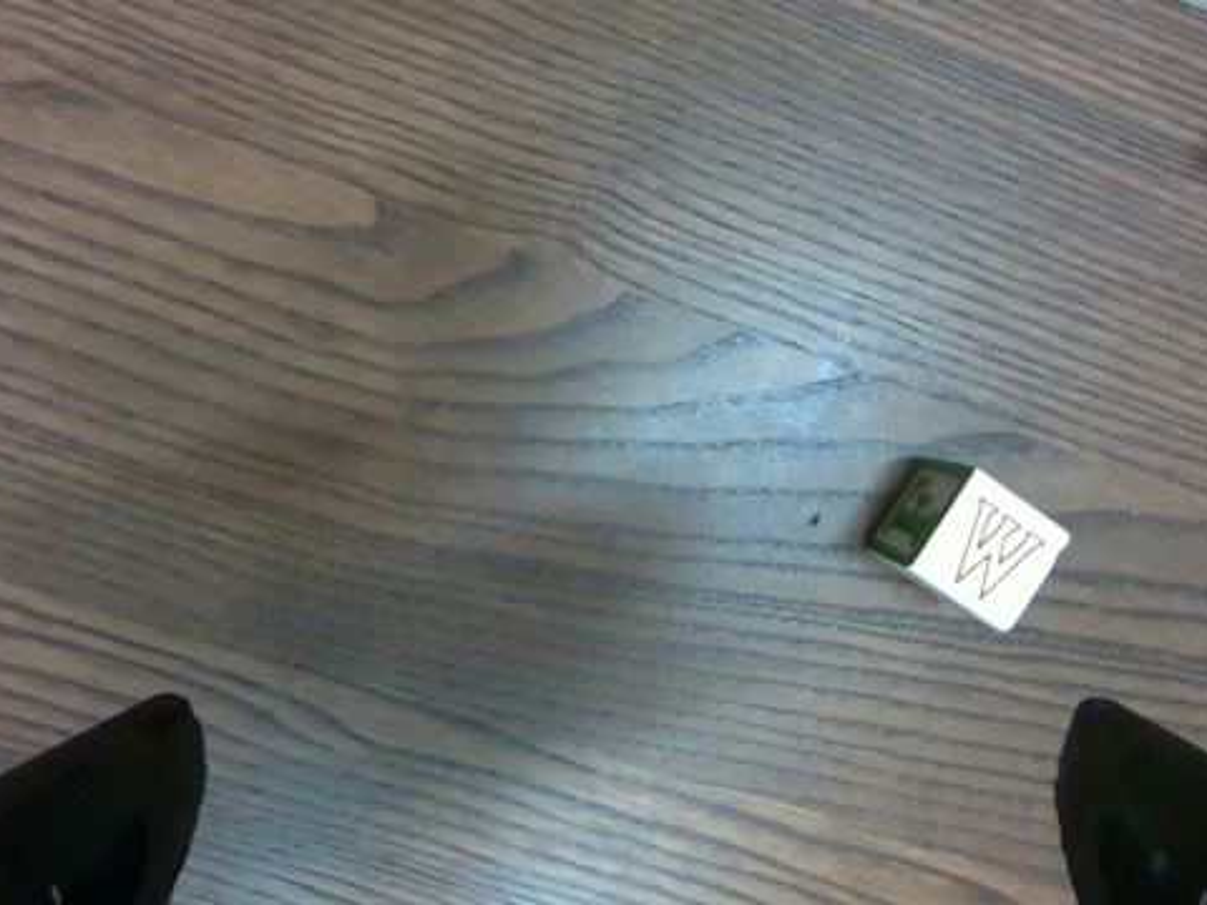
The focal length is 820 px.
### What's the actual width across the small pale wooden cube @ (976, 544)? Report lengths in millimetres. Answer in a sentence.
The span of the small pale wooden cube @ (976, 544) from edge to edge is 40 mm.

